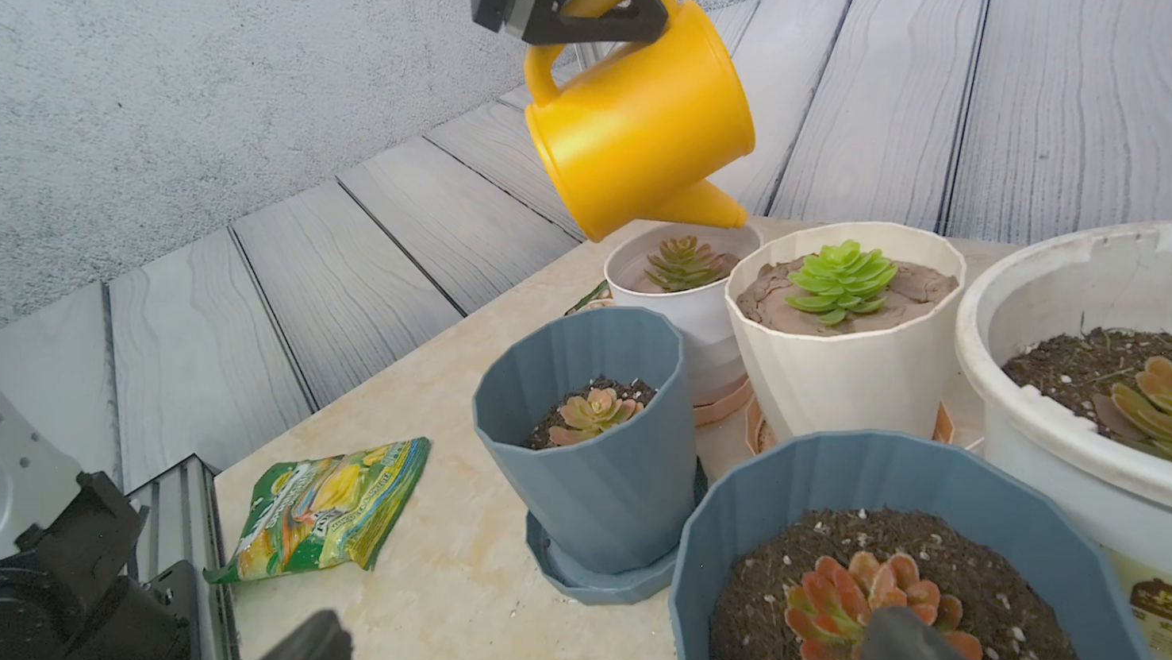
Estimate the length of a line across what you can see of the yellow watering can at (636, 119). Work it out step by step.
Physical size: about 12.0 cm
Edges: (544, 166), (735, 70)
Size in pixels = sqrt((735 - 544)^2 + (166 - 70)^2) = 214 px
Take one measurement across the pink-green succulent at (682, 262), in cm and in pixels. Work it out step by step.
Physical size: about 6.9 cm
Edges: (644, 270), (727, 254)
Size in pixels = sqrt((727 - 644)^2 + (270 - 254)^2) = 85 px
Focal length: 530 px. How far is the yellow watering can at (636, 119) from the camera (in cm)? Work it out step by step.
Distance = focal length * physical size / size in pixels = 530 * 12.0 / 214 = 29.7 cm
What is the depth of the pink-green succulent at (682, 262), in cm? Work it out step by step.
Distance = focal length * physical size / size in pixels = 530 * 6.9 / 85 = 43.0 cm
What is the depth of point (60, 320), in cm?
57.8
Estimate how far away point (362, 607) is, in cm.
39.1
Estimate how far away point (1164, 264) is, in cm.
24.4
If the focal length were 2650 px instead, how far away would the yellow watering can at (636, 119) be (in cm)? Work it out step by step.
Distance = focal length * physical size / size in pixels = 2650 * 12.0 / 214 = 148.6 cm
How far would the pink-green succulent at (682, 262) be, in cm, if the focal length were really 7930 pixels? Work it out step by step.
Distance = focal length * physical size / size in pixels = 7930 * 6.9 / 85 = 643.7 cm
